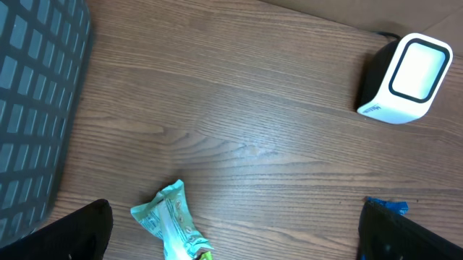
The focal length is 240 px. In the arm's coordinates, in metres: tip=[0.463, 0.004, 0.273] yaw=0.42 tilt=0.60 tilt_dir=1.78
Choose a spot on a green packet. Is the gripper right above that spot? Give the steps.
Green packet: pixel (163, 216)
Going straight down, the gripper lands at: (205, 174)
Offset right in the picture ≈ -0.056 m
Offset up in the picture ≈ -0.053 m
Picture right, in the arm's axes = (cos(yaw), sin(yaw)) = (cos(0.42), sin(0.42)) = (0.913, 0.408)
Picture up, in the arm's axes = (-sin(yaw), cos(yaw)) = (-0.408, 0.913)
Move = offset right × picture right + offset up × picture up = -0.056 × (0.913, 0.408) + (-0.053) × (-0.408, 0.913) = (-0.030, -0.071) m
New position = tip + move = (0.463, 0.004) + (-0.030, -0.071) = (0.433, -0.067) m
Length of the move = √((-0.030)² + (-0.071)²) = 0.077 m
Lined up (within 0.02 m)? 0.077 ≥ 0.02, so no
